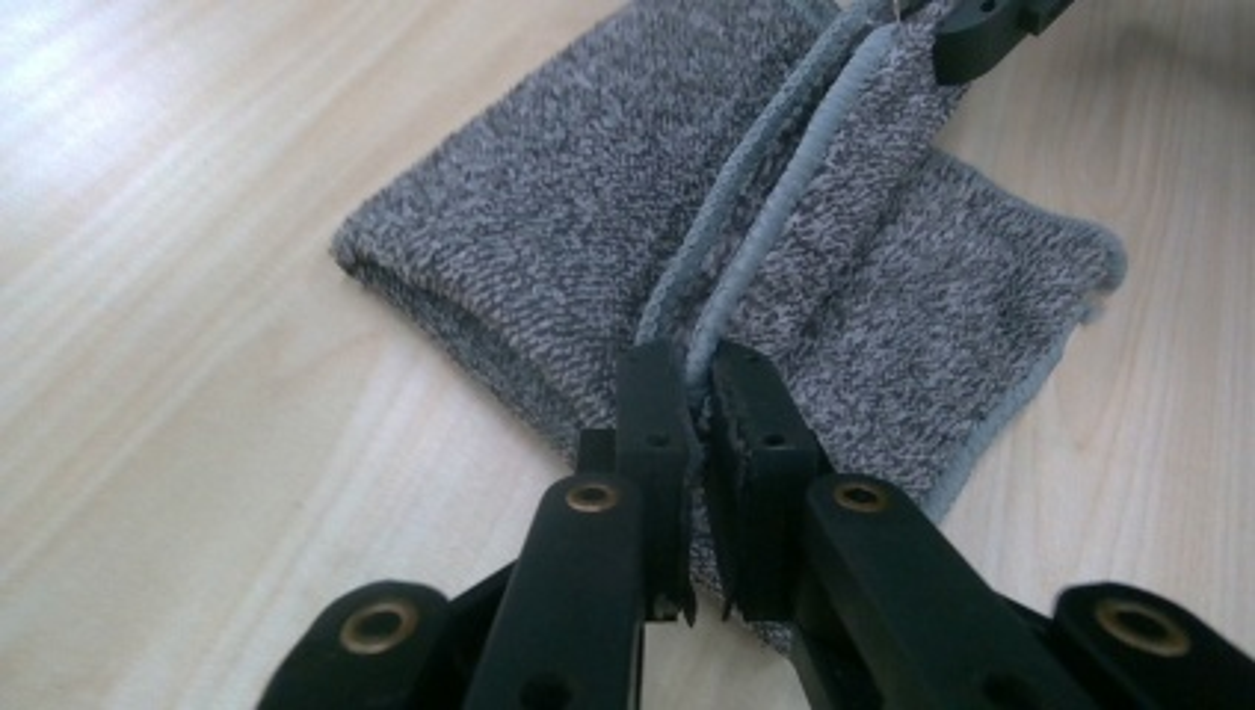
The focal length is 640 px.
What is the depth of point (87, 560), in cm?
12.7
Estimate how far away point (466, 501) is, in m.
0.14
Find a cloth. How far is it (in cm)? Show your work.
Position in the image: (913, 300)
Opposite edges: (552, 59), (994, 431)
Span in pixels = sqrt((994 - 552)^2 + (431 - 59)^2) = 578 px
True span ≈ 14.2 cm
Depth = focal length * true span / span in pixels = 640 * 14.2 / 578 = 15.7 cm
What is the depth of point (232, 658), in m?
0.12
